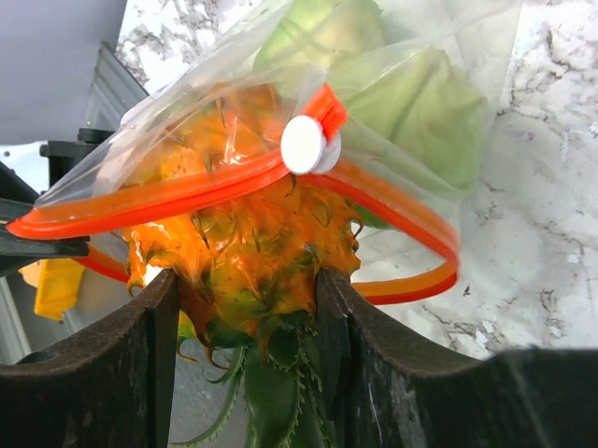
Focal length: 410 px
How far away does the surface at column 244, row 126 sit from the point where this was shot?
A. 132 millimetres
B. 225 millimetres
A
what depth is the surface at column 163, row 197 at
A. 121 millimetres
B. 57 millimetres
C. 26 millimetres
A
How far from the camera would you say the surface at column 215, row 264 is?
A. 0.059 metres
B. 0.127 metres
B
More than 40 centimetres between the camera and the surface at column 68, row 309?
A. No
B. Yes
B
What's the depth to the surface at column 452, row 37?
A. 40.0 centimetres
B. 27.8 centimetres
B
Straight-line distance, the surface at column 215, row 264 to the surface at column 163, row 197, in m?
0.026 metres.
